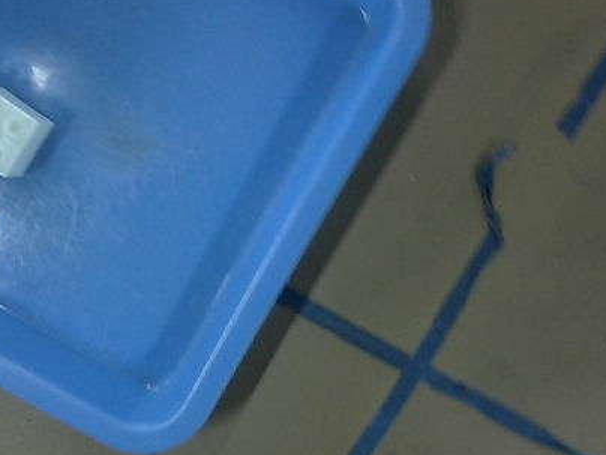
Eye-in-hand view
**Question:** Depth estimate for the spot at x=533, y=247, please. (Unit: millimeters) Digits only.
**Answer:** 341

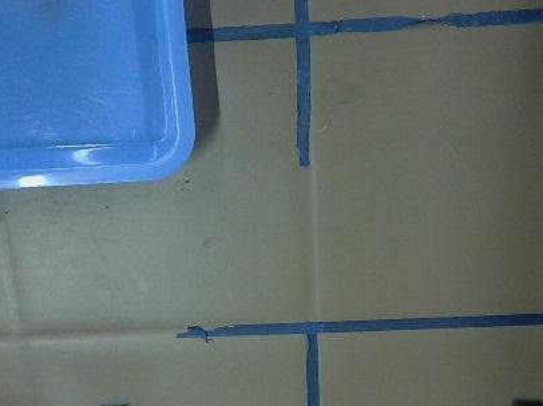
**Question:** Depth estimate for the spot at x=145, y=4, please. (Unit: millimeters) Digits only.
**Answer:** 444

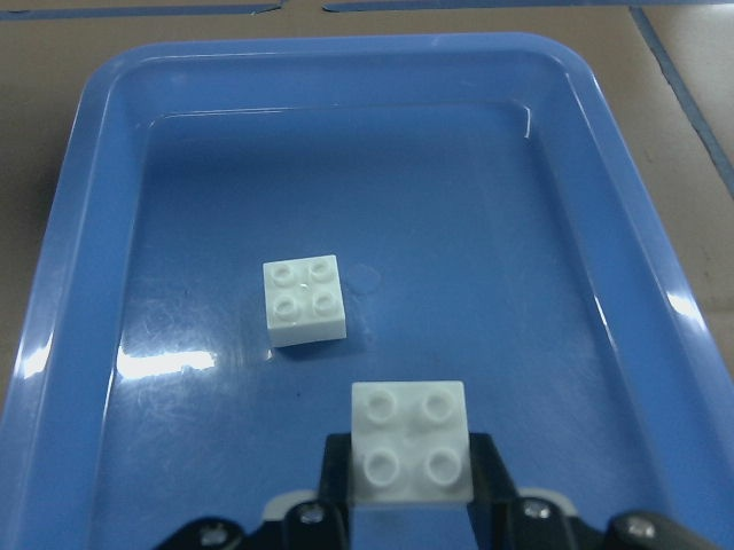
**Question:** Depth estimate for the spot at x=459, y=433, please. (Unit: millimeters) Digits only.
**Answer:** 146

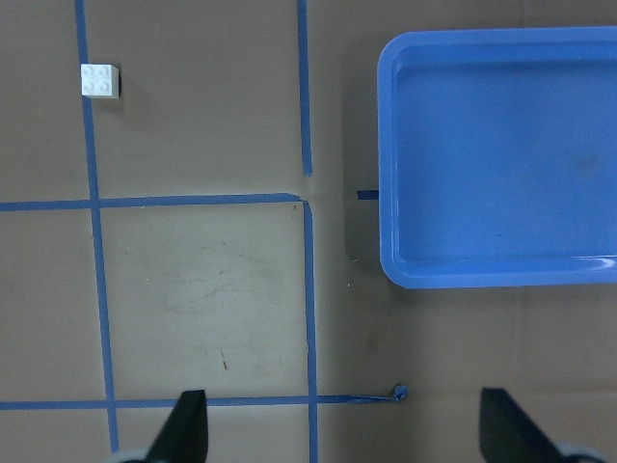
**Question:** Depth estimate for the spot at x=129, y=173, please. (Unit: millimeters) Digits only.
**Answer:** 498

